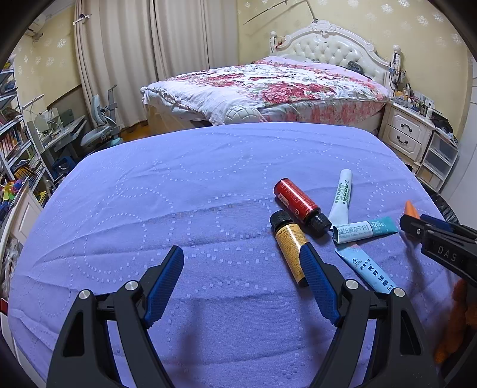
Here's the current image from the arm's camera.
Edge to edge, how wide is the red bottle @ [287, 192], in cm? Close to 2.3 centimeters.
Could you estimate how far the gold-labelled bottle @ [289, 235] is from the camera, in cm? It's about 14.6 centimeters away.
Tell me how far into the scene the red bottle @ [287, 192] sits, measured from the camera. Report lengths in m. It's about 0.184 meters away.
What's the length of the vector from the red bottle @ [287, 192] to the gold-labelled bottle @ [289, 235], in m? Just about 0.054 meters.
